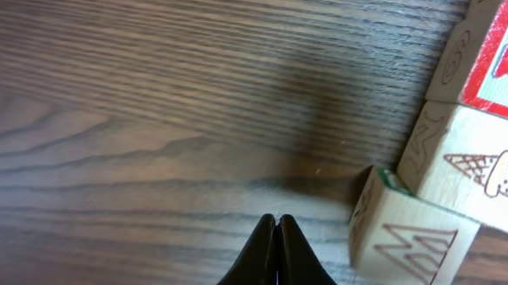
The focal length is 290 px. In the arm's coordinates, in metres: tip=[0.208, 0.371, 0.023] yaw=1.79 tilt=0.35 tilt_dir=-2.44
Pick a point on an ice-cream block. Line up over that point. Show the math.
Ice-cream block: pixel (477, 159)
Spot straight below the gripper: (287, 198)
Error right in the picture ≈ 0.058 m
Error up in the picture ≈ 0.028 m
Picture right, in the arm's axes = (cos(yaw), sin(yaw)) = (cos(1.79), sin(1.79)) = (-0.217, 0.976)
Picture up, in the arm's axes = (-sin(yaw), cos(yaw)) = (-0.976, -0.217)
Move = error right · picture right + error up · picture up = 0.058 · (-0.217, 0.976) + 0.028 · (-0.976, -0.217) = (-0.040, 0.051) m
New position = tip + move = (0.208, 0.371) + (-0.040, 0.051) = (0.168, 0.422) m
Length of the move = √((-0.040)² + 0.051²) = 0.065 m
Lined up before moving (within 0.02 m)? 0.065 ≥ 0.02, so no
